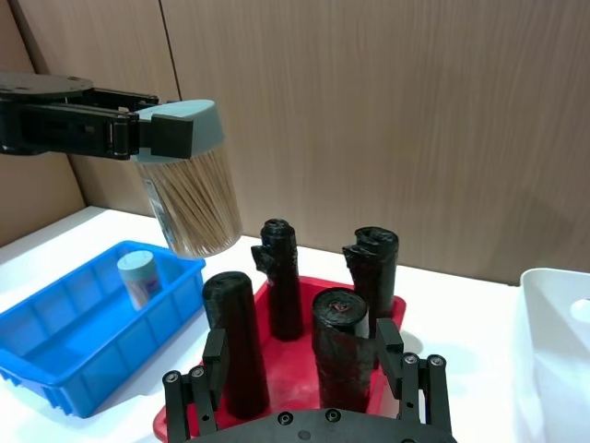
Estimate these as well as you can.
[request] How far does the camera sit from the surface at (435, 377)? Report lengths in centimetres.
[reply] 12.7 centimetres
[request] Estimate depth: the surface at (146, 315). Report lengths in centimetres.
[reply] 44.3 centimetres
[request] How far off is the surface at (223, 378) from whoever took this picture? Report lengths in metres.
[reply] 0.146 metres
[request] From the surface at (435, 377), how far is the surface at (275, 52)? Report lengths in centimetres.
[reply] 52.5 centimetres
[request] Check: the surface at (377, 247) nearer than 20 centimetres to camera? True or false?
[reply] false
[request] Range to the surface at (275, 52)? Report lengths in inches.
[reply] 21.4 inches
